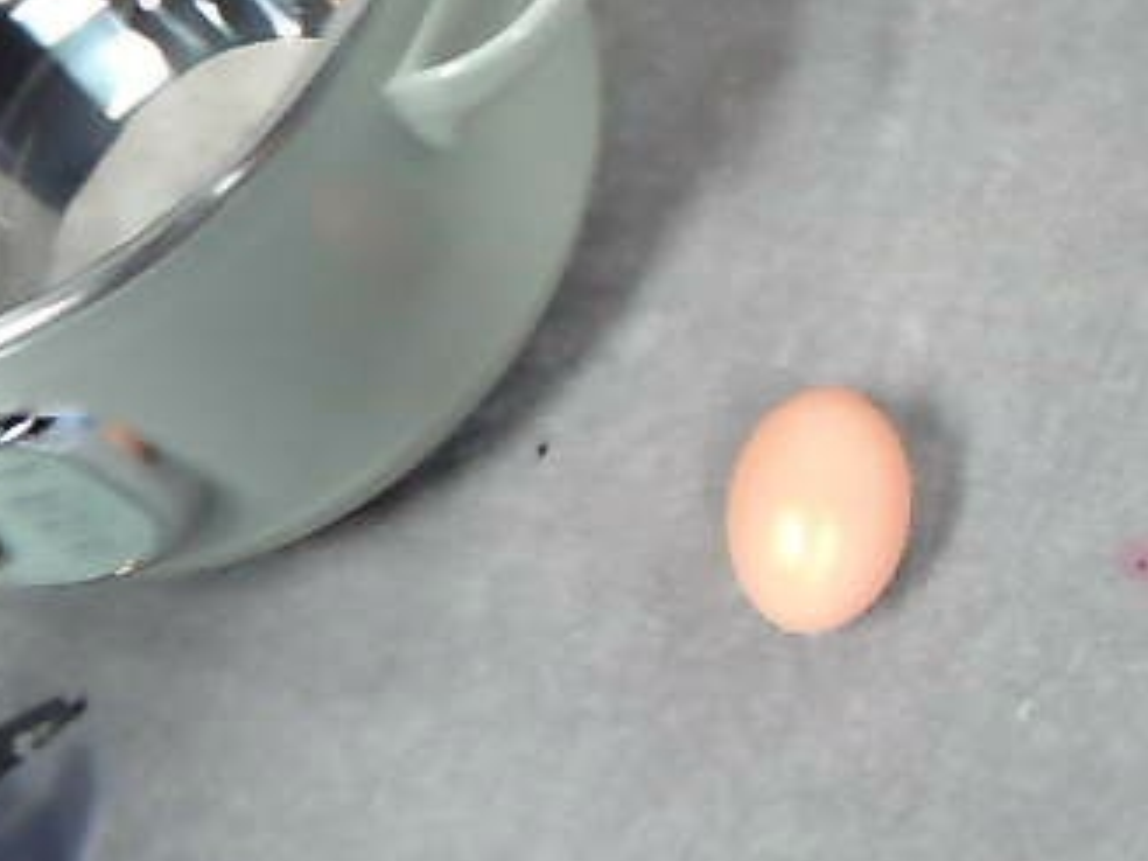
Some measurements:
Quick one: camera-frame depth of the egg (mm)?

~360 millimeters

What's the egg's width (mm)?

~43 millimeters

